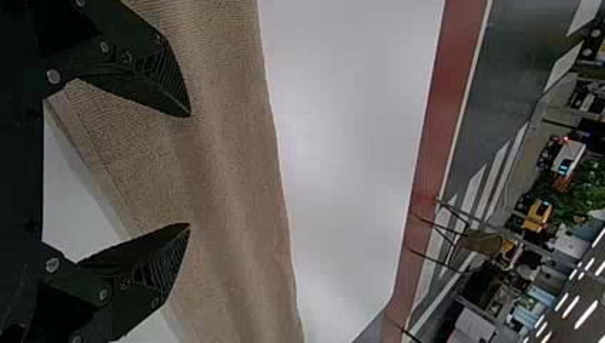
As for the spot at pixel (221, 307) and the spot at pixel (441, 296), the farther away is the spot at pixel (441, 296).
The spot at pixel (490, 185) appears at a camera distance of 5.0 m.
Taking the spot at pixel (90, 249) as the reference, the spot at pixel (293, 227) is farther away by 0.2 m.
